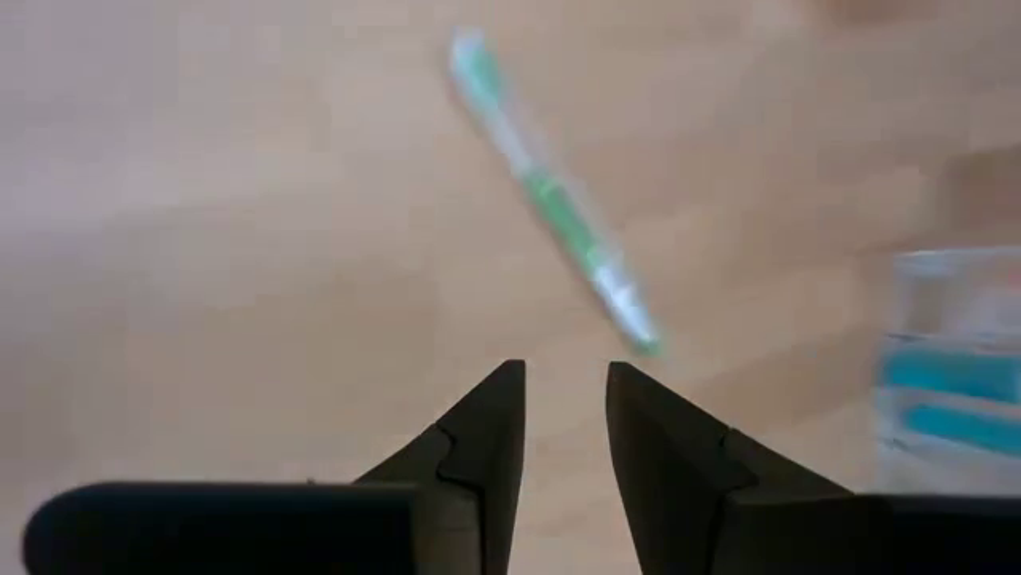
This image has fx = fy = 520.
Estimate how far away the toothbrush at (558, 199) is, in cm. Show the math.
True size ~ 19.3 cm
Opposite edges: (455, 39), (657, 351)
Size in pixels = sqrt((657 - 455)**2 + (351 - 39)**2) = 372 px
Depth = focal length * true size / size in pixels = 520 * 19.3 / 372 = 27.0 cm
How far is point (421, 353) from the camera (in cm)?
24.5
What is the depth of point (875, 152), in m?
0.344
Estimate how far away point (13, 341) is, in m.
0.193
